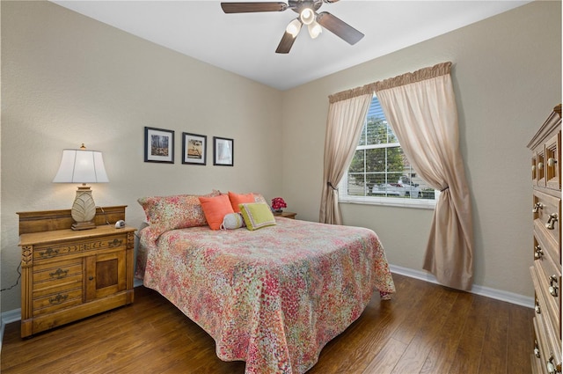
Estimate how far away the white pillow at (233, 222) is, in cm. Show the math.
Opposite edges: (221, 224), (245, 224)
True span ≈ 24.4 cm
Apparent span = 245 − 221 = 24 px
Focal length ≈ 240 px
Distance from the camera = focal length × true span / apparent span = 240 × 24.4 / 24 = 244.0 cm
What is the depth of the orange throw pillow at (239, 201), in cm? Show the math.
Opposite edges: (229, 200), (255, 200)
True span ≈ 31.2 cm
Apparent span = 255 − 229 = 26 px
Distance from the camera = focal length × true span / apparent span = 240 × 31.2 / 26 = 288.0 cm
